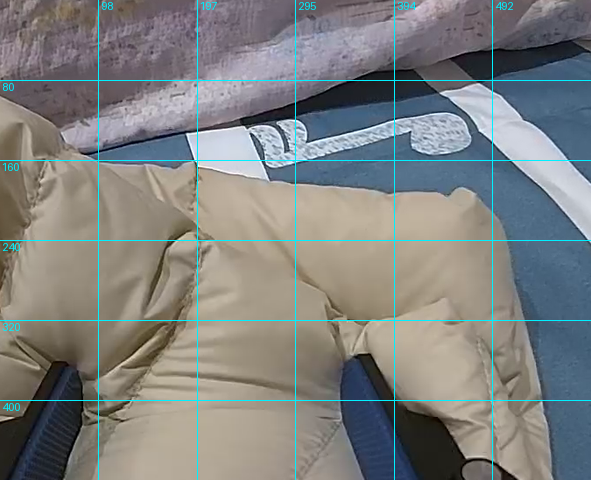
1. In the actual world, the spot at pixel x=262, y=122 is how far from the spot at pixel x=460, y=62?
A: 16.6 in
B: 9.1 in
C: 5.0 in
C
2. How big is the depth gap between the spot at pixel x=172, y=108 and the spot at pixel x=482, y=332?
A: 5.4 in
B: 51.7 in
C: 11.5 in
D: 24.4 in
A
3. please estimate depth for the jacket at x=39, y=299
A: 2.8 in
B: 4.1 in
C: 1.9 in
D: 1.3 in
B
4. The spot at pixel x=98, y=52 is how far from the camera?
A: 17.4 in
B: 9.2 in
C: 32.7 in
B
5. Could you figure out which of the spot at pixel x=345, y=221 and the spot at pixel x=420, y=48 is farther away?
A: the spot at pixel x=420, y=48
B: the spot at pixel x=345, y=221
A
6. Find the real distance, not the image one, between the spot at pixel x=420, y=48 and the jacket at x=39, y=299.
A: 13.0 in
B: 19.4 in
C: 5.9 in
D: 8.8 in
D
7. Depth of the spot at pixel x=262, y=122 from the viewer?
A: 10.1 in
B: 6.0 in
A
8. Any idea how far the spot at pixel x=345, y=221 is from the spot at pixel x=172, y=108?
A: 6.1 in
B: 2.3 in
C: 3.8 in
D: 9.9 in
A
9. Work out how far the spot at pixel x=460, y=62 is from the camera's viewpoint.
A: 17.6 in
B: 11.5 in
B
